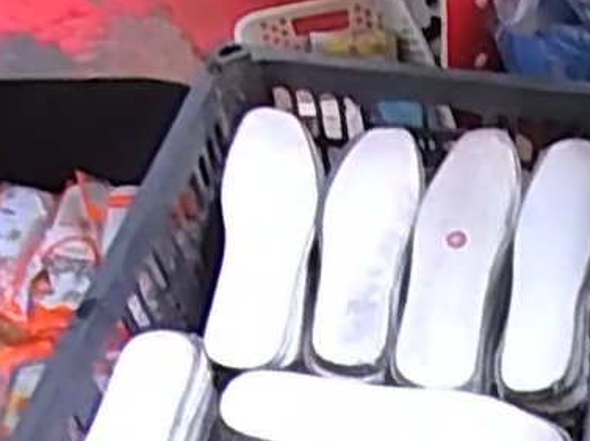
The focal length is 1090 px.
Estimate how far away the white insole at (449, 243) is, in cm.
79.1
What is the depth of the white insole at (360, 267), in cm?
79.6
